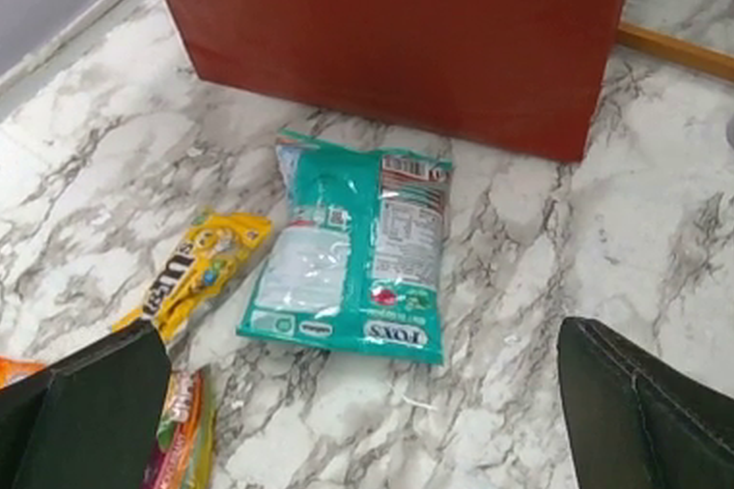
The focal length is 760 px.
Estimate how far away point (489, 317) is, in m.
0.54
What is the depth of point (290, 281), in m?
0.51
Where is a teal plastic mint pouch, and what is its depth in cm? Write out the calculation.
Position in the image: (348, 275)
Edges: (340, 351), (369, 152)
Apparent size = sqrt((369 - 340)^2 + (351 - 152)^2) = 201 px
True size ≈ 14.5 cm
Distance = focal length * true size / apparent size = 760 * 14.5 / 201 = 54.8 cm
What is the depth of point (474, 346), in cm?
52.7
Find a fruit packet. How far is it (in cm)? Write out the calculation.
Position in the image: (221, 242)
Edges: (170, 258), (219, 294)
Apparent size = sqrt((219 - 170)^2 + (294 - 258)^2) = 61 px
True size ≈ 4.4 cm
Distance = focal length * true size / apparent size = 760 * 4.4 / 61 = 54.8 cm
